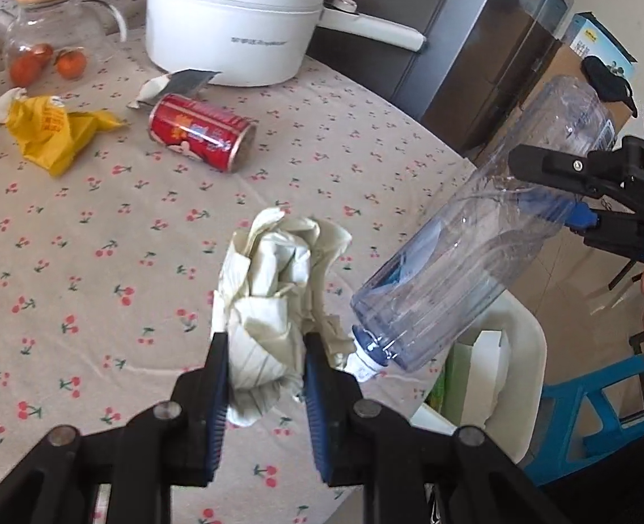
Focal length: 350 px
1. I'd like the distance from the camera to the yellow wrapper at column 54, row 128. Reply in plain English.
Estimated at 0.237 m.
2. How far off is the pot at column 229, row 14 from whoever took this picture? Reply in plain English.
0.283 m or so.
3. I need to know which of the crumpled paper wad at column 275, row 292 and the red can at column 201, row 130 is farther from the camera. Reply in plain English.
The red can, by depth.
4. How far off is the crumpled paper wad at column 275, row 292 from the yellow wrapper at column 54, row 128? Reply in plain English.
Around 0.297 m.
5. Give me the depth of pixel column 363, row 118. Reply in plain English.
That's 0.440 m.
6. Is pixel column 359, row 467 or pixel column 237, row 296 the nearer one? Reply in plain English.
It looks like pixel column 359, row 467 is nearer.
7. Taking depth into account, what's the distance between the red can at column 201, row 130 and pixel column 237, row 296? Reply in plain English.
Close to 0.208 m.
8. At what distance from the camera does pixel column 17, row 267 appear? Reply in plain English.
The camera is 0.182 m from pixel column 17, row 267.
